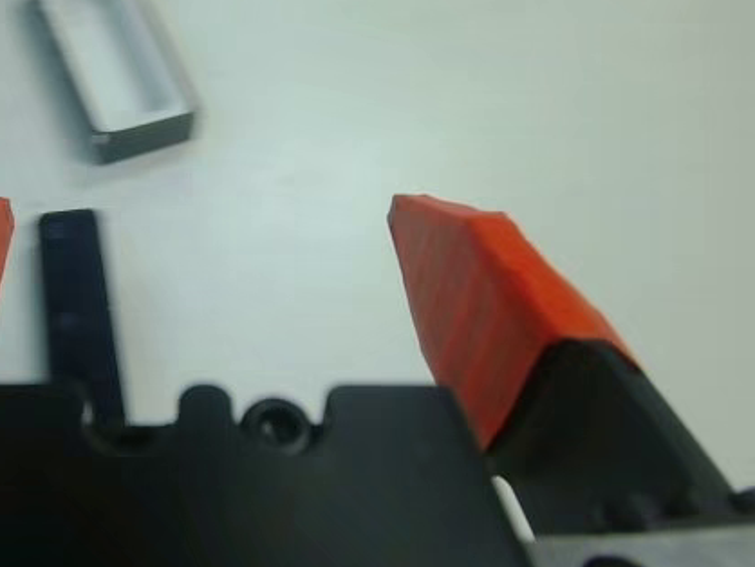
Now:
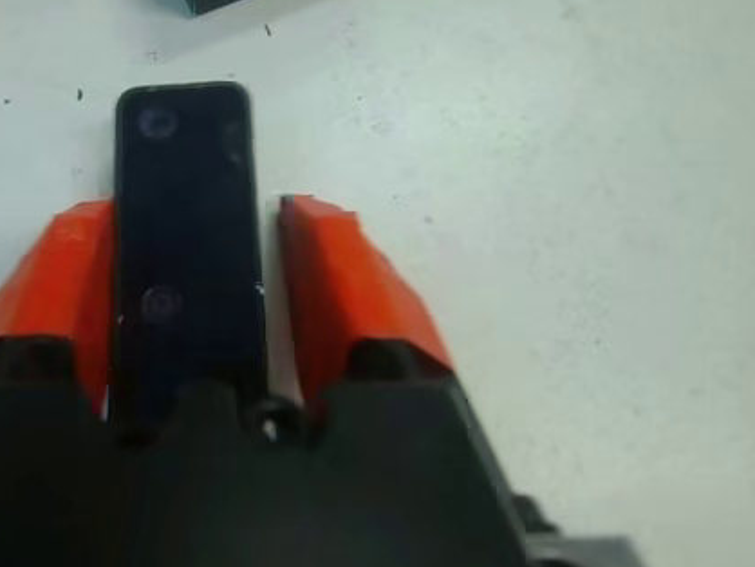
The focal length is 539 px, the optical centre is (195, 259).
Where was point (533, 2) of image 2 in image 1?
[271, 172]
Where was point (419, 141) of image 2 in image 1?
[213, 240]
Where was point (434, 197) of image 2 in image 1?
[219, 268]
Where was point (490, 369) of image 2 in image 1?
[240, 352]
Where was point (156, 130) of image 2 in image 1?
[79, 231]
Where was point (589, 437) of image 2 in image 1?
[283, 383]
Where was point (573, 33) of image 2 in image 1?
[289, 189]
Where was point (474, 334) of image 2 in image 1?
[234, 336]
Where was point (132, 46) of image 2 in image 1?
[65, 180]
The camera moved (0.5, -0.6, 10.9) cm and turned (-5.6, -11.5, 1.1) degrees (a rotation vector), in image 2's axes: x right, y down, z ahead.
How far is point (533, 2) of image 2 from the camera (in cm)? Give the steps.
Match in image 1: (271, 172)
Lens distortion: small
Without the rotation = (271, 172) rotated by (5.6, 11.5, -1.1) degrees = (387, 108)
Disparity in x = 387 - 533 = -146 px
Pixels from centre = 387 - 195 = 192 px
Depth = (focal length · move right - pixels from centre · move ahead) / disparity = (539 · 0.5 - 192 · 10.9) / (-146) = (269.5 - 2092.8) / (-146) = -1823.3 / (-146) = 12.5 cm
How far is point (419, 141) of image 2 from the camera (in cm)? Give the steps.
Match in image 1: (213, 240)
Lens distortion: small
Without the rotation = (213, 240) rotated by (5.6, 11.5, -1.1) degrees = (323, 184)
Disparity in x = 323 - 419 = -96 px
Pixels from centre = 323 - 195 = 128 px
Depth = (focal length · move right - pixels from centre · move ahead) / disparity = (539 · 0.5 - 128 · 10.9) / (-96) = (269.5 - 1395.2) / (-96) = -1125.7 / (-96) = 11.7 cm
